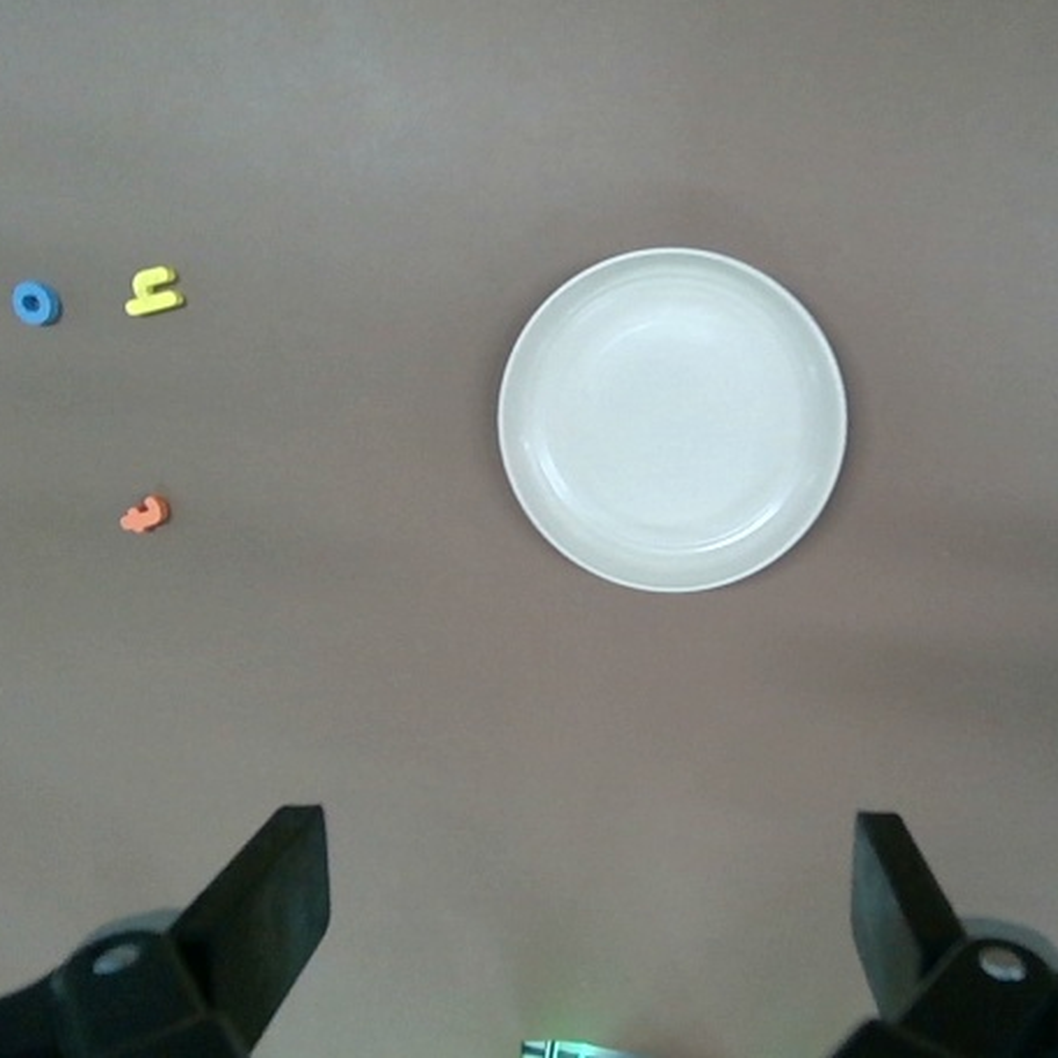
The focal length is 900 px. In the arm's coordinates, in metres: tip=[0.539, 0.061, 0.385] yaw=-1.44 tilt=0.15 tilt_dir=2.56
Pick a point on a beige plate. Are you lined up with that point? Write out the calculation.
Beige plate: pixel (674, 421)
Spot straight below the gripper: (695, 458)
Offset right in the image ≈ -0.012 m
Offset up in the image ≈ 0.023 m
Image right, in the arm's axes = (cos(yaw), sin(yaw)) = (cos(-1.44), sin(-1.44)) = (0.130, -0.991)
Image up, in the arm's axes = (-sin(yaw), cos(yaw)) = (0.991, 0.130)
Move = offset right · image right + offset up · image up = -0.012 · (0.130, -0.991) + 0.023 · (0.991, 0.130) = (0.021, 0.015) m
Target = tip + move = (0.539, 0.061) + (0.021, 0.015) = (0.560, 0.076) m
Distance to move = √(0.021² + 0.015²) = 0.026 m
Lined up (within 0.02 m)? 0.026 ≥ 0.02, so no
